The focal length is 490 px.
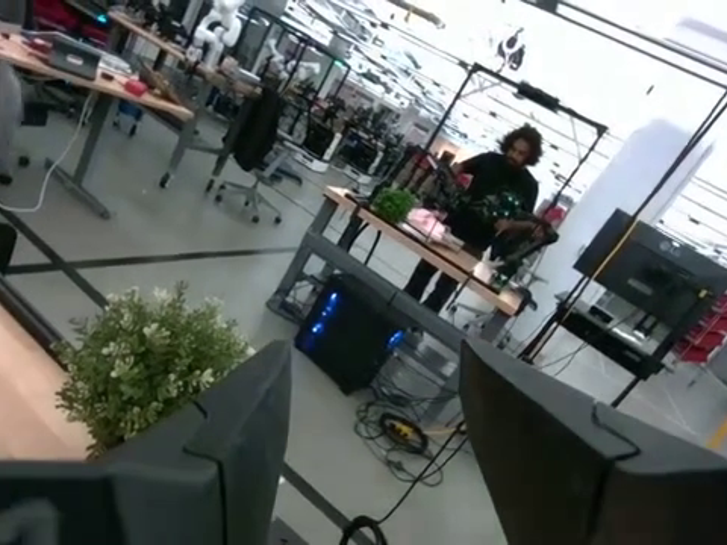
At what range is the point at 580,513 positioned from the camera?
6.5cm

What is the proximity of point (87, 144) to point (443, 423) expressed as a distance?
2.633 metres

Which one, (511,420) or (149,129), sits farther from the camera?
(149,129)

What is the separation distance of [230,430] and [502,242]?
9.875 feet

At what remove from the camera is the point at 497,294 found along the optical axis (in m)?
2.562

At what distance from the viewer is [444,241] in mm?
2879

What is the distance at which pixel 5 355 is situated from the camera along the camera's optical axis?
54.5 centimetres

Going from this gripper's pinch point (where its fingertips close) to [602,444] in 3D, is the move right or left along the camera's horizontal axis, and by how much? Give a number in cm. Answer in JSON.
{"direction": "right", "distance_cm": 2.8}

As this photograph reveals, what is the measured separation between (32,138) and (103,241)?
3.761 ft

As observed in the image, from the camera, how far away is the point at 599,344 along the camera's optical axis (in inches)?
100.17

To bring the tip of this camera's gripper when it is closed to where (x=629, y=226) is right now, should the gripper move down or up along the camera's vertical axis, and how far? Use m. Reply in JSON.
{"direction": "up", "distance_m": 0.235}

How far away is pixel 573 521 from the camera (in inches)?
2.61

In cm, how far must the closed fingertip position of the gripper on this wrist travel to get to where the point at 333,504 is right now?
193.0

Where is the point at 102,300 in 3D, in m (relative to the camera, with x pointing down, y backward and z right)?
(0.126, -2.092, -1.168)

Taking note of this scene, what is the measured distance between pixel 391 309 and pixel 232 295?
3.069 feet

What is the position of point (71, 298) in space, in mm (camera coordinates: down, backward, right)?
(114, -2000, -1253)

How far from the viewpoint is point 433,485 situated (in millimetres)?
2264

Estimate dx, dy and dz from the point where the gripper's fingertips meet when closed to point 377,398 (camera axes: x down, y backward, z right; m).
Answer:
(0.674, -2.582, 0.070)

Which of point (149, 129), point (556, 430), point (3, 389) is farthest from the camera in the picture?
point (149, 129)

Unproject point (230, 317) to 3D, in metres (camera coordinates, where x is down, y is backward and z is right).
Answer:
(0.241, -2.586, -0.717)

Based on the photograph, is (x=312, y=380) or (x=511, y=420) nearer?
(x=511, y=420)

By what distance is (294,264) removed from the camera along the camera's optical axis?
9.551 ft

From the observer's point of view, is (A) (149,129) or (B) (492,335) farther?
(A) (149,129)

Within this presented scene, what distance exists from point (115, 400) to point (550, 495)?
408mm

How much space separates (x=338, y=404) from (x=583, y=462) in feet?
8.108

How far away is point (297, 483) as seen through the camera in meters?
1.820

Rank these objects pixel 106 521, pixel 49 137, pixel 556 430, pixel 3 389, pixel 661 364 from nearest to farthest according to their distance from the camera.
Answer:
pixel 106 521
pixel 556 430
pixel 3 389
pixel 661 364
pixel 49 137
